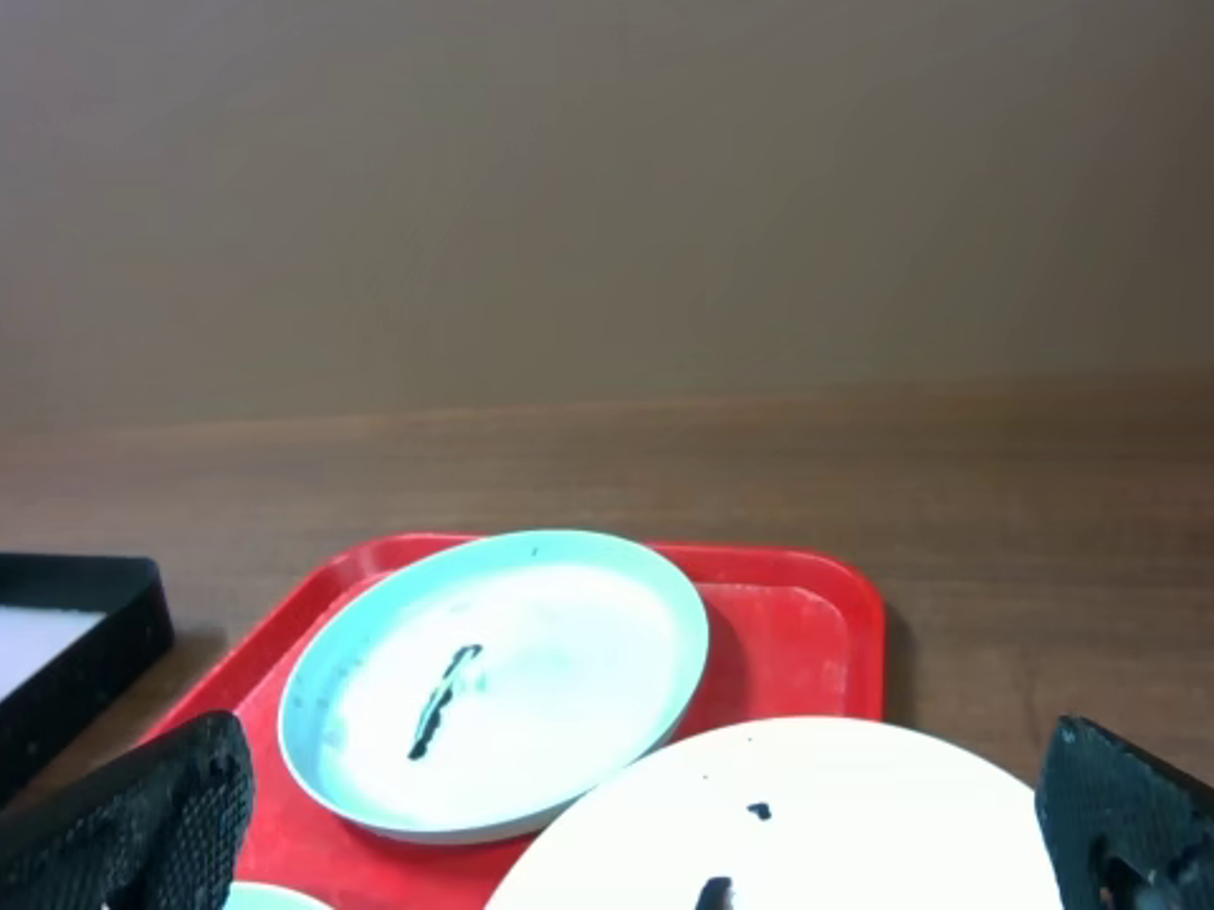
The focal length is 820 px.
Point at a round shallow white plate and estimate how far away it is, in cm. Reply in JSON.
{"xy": [496, 678], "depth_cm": 37.4}
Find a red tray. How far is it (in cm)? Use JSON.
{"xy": [795, 607], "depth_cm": 39.7}
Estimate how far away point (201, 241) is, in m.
0.635
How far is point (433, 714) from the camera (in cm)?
35.9
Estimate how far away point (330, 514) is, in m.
0.543
